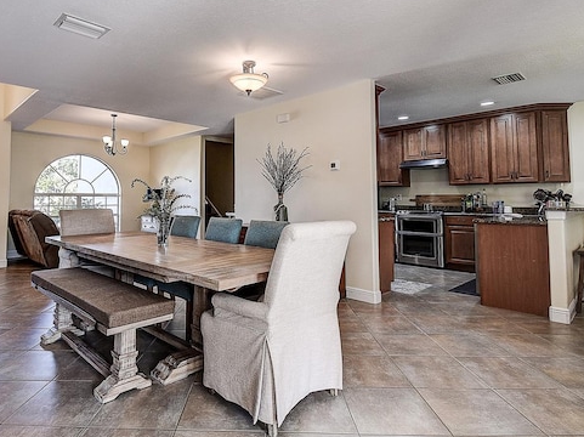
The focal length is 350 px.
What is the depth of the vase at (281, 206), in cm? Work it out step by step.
Edge pixels: (279, 193), (282, 222)
Actual size ≈ 34.9 cm
Apparent size = √((282 − 279)² + (222 − 193)²) = 29 px
Distance from the camera = focal length × actual size / apparent size = 350 × 34.9 / 29 = 421.2 cm
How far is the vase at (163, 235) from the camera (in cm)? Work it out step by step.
Edge pixels: (164, 219), (162, 247)
Actual size ≈ 21.9 cm
Apparent size = √((164 − 162)² + (247 − 219)²) = 28 px
Distance from the camera = focal length × actual size / apparent size = 350 × 21.9 / 28 = 273.7 cm
